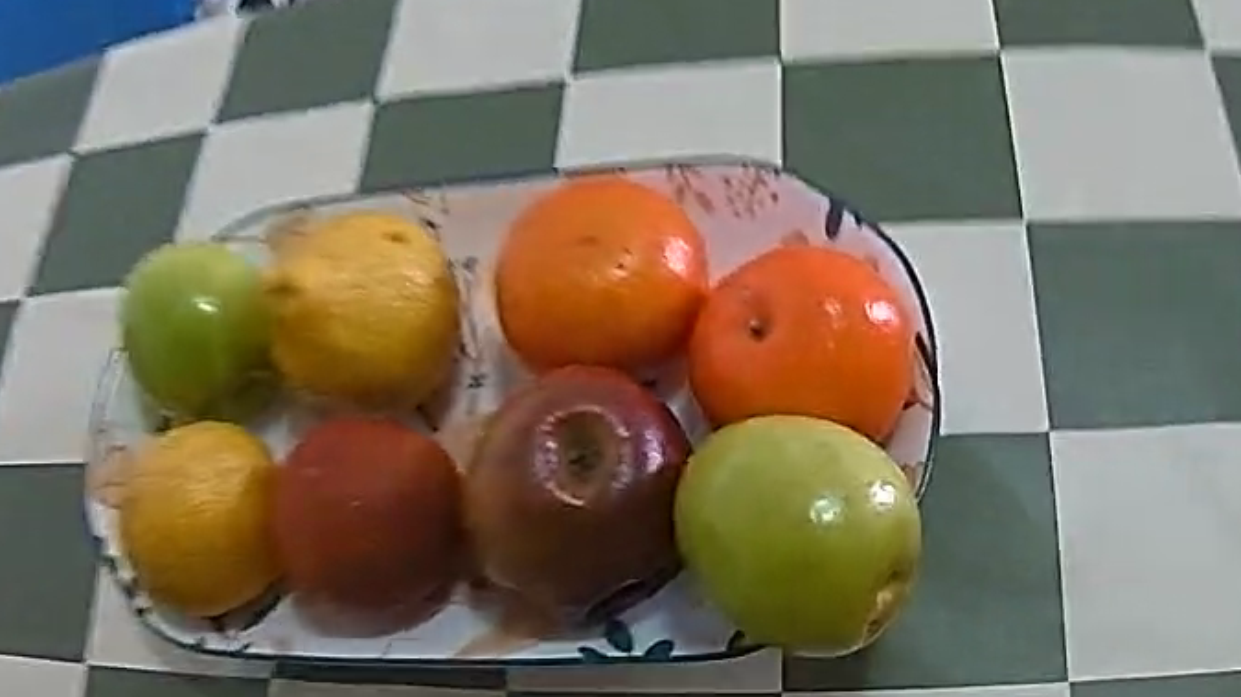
> How far into the scene is the green apple at (789, 515), counting from the camera?
253 millimetres
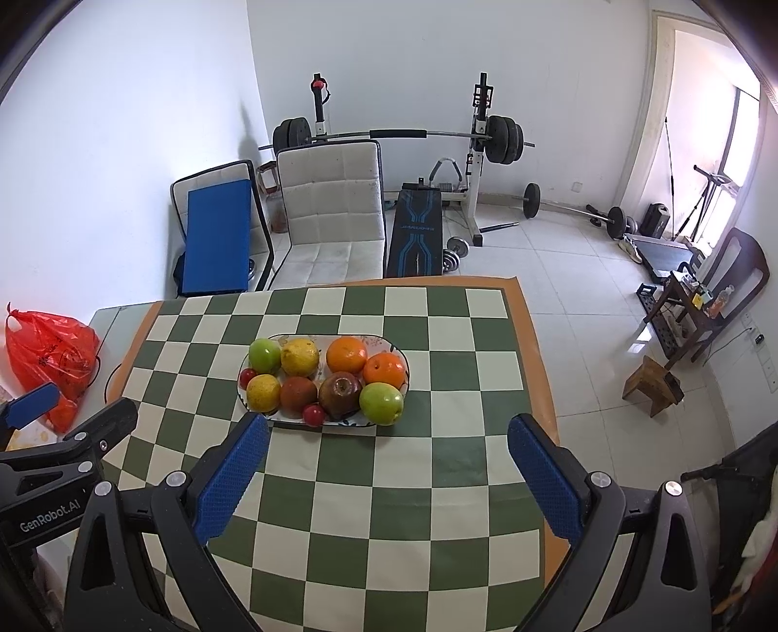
> How far into the scene is the oval patterned ceramic plate at (377, 345), counting from the camera?
490 millimetres
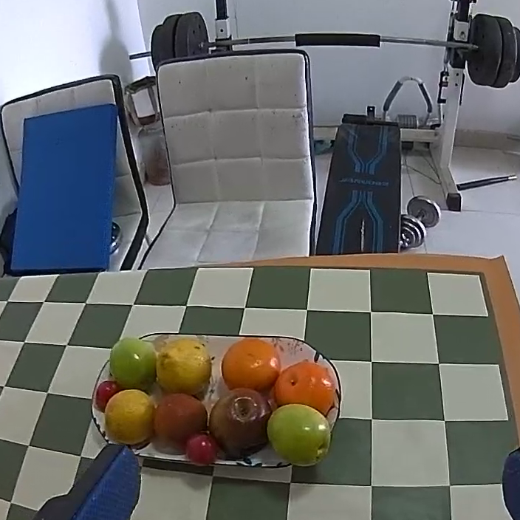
> How far into the scene is the large green apple at (300, 433), counting from the camera?
392 millimetres
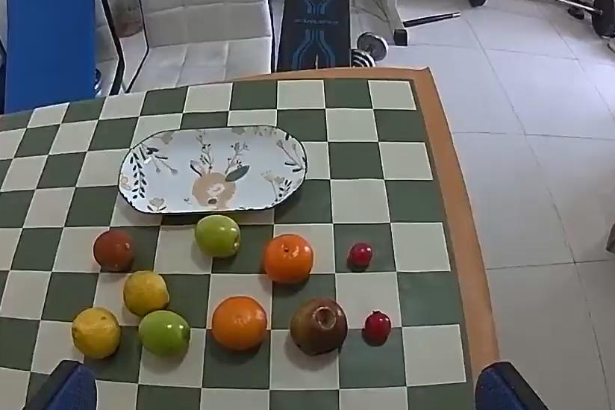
> How far into the scene is the larger orange at (239, 317), counting from the camera?
521 millimetres
